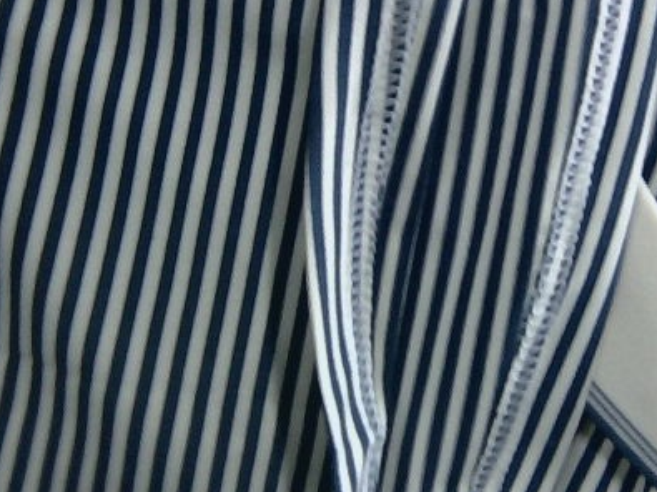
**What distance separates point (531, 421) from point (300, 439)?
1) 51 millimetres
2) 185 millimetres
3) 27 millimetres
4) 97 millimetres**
1

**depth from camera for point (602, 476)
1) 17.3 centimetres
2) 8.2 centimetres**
1

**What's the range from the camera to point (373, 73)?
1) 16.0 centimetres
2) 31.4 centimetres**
1

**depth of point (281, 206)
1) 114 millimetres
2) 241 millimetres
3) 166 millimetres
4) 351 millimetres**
3

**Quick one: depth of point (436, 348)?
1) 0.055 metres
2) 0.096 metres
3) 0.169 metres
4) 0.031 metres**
3

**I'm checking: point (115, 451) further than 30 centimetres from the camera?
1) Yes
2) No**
2

